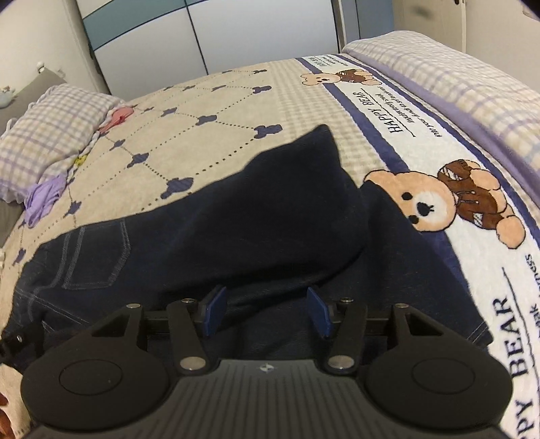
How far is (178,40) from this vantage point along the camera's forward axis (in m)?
1.16

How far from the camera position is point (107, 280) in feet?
0.87

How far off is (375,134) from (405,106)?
6.48 inches

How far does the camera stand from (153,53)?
3.945 ft

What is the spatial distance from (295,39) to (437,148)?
4.347 ft

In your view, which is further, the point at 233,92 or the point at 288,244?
the point at 233,92

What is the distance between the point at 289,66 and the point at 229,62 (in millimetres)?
697

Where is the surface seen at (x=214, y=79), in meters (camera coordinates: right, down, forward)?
(-0.214, -0.624, 0.896)

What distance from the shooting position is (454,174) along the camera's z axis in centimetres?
27.8

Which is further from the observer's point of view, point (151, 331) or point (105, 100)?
point (105, 100)

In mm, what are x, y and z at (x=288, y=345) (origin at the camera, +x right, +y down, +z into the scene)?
(17, 91, 182)

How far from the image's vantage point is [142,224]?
0.949ft

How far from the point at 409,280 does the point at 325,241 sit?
79 millimetres

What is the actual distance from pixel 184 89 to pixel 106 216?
75.7 centimetres

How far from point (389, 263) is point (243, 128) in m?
0.41

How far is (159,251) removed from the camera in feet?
0.85

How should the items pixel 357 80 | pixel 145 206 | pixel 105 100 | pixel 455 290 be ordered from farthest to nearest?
pixel 105 100 > pixel 357 80 > pixel 145 206 > pixel 455 290

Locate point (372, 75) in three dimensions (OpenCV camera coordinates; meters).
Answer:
(0.330, -0.478, 0.623)

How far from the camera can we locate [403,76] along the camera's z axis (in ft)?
1.76

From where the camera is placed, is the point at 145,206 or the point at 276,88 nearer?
the point at 145,206

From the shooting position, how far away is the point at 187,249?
19.6 cm

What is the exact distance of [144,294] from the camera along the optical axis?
22.6 centimetres

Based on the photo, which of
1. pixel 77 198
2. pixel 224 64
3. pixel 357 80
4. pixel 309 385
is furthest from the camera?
pixel 224 64
